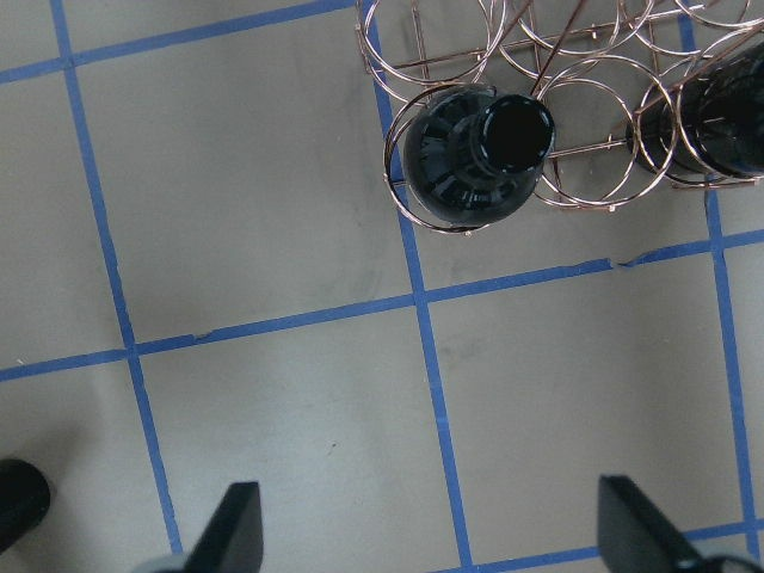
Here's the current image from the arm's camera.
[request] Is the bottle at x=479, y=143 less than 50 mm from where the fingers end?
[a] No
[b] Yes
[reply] [a]
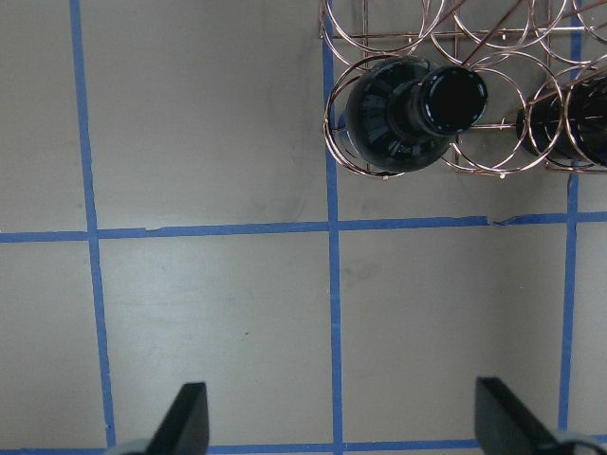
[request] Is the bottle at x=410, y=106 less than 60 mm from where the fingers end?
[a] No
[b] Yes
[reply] [a]
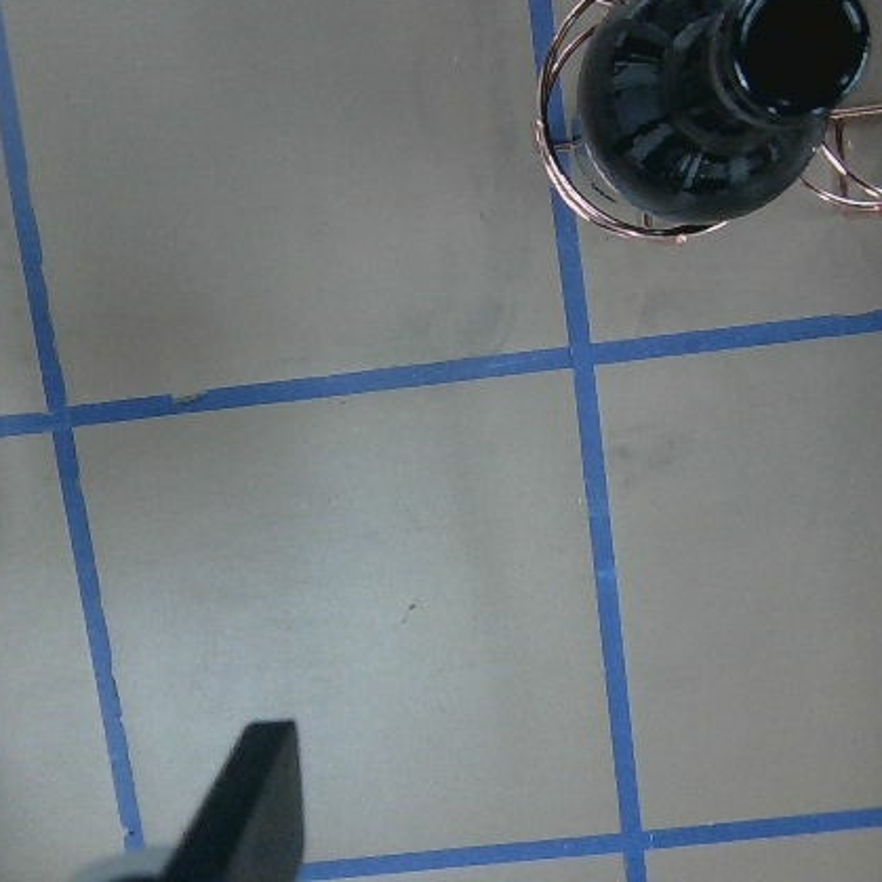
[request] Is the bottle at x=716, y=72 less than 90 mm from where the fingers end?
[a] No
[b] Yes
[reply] [a]
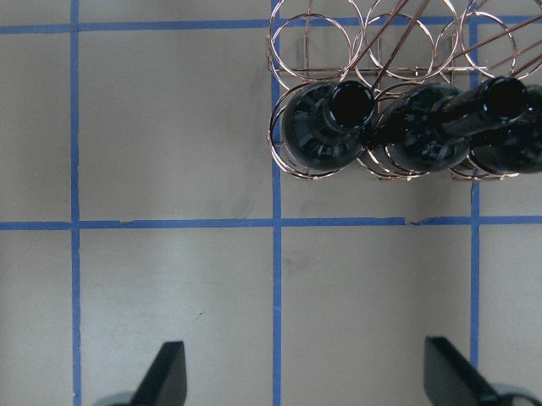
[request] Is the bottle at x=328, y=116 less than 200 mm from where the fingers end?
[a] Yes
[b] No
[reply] [a]
